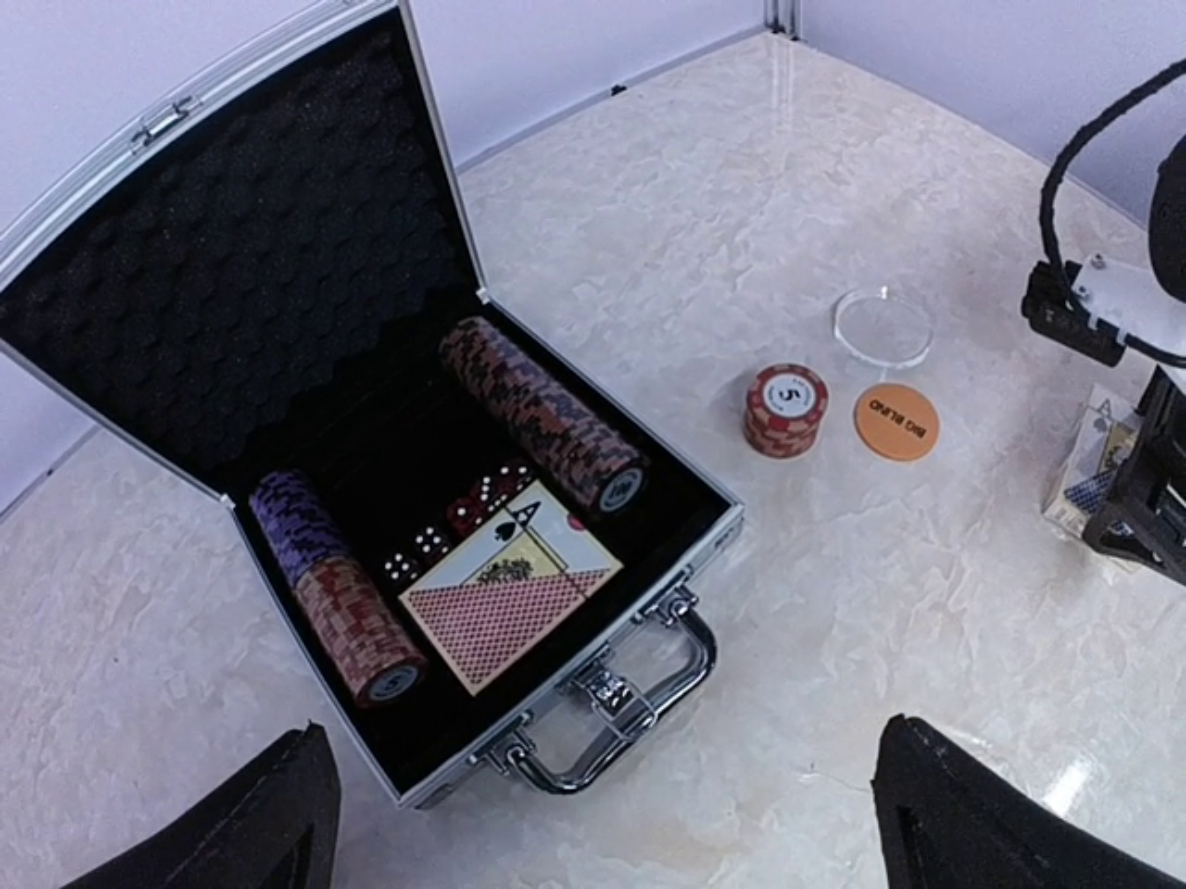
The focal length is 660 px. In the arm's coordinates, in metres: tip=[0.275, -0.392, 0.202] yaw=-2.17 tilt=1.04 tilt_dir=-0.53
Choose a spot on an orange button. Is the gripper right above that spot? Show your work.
Orange button: at (895, 415)
Where the gripper would land: (665, 804)
Error right in the picture ≈ 0.141 m
Error up in the picture ≈ 0.185 m
Picture right, in the arm's axes = (cos(yaw), sin(yaw)) = (cos(-2.17), sin(-2.17)) = (-0.564, -0.826)
Picture up, in the arm's axes = (-sin(yaw), cos(yaw)) = (0.826, -0.564)
Move = error right × picture right + error up × picture up = 0.141 × (-0.564, -0.826) + 0.185 × (0.826, -0.564) = (0.073, -0.221) m
Target = tip + move = (0.275, -0.392) + (0.073, -0.221) = (0.348, -0.613) m
Length of the move = √(0.073² + (-0.221)²) = 0.233 m
Lined up (within 0.02 m)? 0.233 ≥ 0.02, so no
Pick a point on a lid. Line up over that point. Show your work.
Lid: at (252, 232)
Where the gripper would land: (665, 804)
Error right in the picture ≈ -0.152 m
Error up in the picture ≈ 0.209 m
Picture right, in the arm's axes = (cos(yaw), sin(yaw)) = (cos(-2.17), sin(-2.17)) = (-0.564, -0.826)
Picture up, in the arm's axes = (-sin(yaw), cos(yaw)) = (0.826, -0.564)
Move = error right × picture right + error up × picture up = -0.152 × (-0.564, -0.826) + 0.209 × (0.826, -0.564) = (0.258, 0.008) m
Target = tip + move = (0.275, -0.392) + (0.258, 0.008) = (0.533, -0.384) m
Length of the move = √(0.258² + 0.008²) = 0.258 m
Lined up before the move (within 0.02 m)? 0.258 ≥ 0.02, so no
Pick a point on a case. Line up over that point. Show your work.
Case: at (241, 286)
Where the gripper would land: (665, 804)
Error right in the picture ≈ -0.169 m
Error up in the picture ≈ 0.201 m
Picture right, in the arm's axes = (cos(yaw), sin(yaw)) = (cos(-2.17), sin(-2.17)) = (-0.564, -0.826)
Picture up, in the arm's axes = (-sin(yaw), cos(yaw)) = (0.826, -0.564)
Move = error right × picture right + error up × picture up = -0.169 × (-0.564, -0.826) + 0.201 × (0.826, -0.564) = (0.261, 0.026) m
Target = tip + move = (0.275, -0.392) + (0.261, 0.026) = (0.536, -0.366) m
Length of the move = √(0.261² + 0.026²) = 0.262 m
Lined up before the move (within 0.02 m)? 0.262 ≥ 0.02, so no
